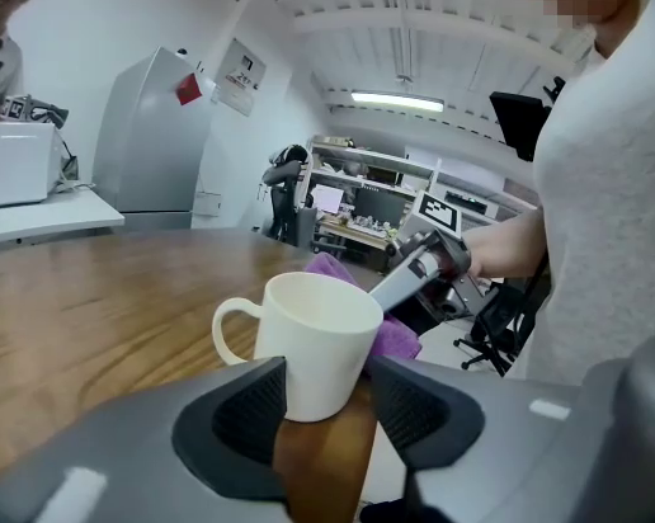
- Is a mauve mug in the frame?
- no
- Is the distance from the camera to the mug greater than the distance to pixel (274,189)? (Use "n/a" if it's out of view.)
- no
